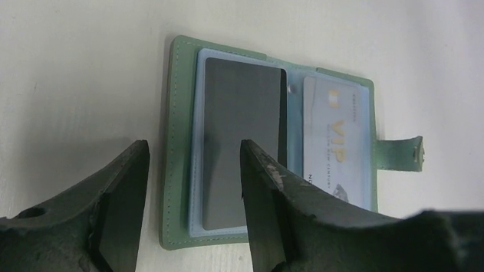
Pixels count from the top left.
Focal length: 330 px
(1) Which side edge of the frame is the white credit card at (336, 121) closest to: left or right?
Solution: Right.
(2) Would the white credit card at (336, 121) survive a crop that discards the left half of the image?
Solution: Yes.
